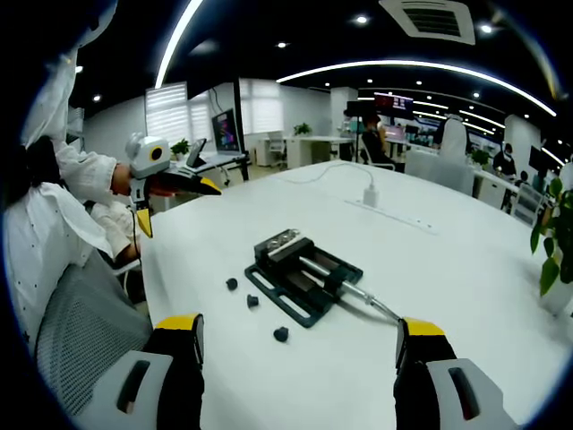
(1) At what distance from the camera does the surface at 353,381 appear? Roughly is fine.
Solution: 6 inches
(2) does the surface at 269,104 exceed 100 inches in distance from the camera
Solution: Yep
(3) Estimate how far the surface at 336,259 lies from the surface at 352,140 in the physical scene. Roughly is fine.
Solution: 166 inches
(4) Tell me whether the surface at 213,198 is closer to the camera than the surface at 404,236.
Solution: Nope
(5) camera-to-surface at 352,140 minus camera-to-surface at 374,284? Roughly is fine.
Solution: 140 inches
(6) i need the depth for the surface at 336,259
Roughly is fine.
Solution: 13 inches
